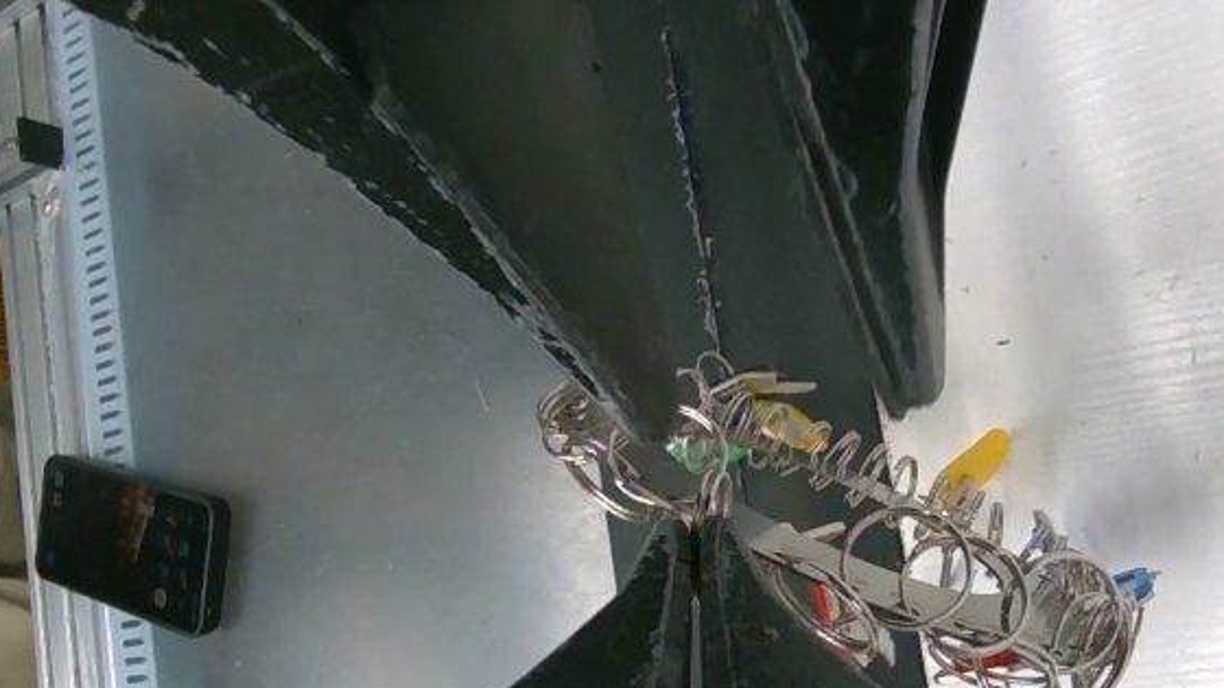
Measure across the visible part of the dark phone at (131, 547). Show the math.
Real span ≈ 8.1 cm
Endpoints: (115, 607), (151, 479)
Span in the image = √((151 - 115)² + (607 - 479)²) = 133 px
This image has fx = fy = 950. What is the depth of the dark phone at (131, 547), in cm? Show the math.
Distance from the camera = focal length × real span / span in the image = 950 × 8.1 / 133 = 57.9 cm
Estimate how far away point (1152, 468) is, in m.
0.321
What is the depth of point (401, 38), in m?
0.098
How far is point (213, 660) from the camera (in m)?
0.534
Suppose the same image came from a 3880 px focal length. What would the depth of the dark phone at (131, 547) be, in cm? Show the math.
Distance from the camera = focal length × real span / span in the image = 3880 × 8.1 / 133 = 236.3 cm
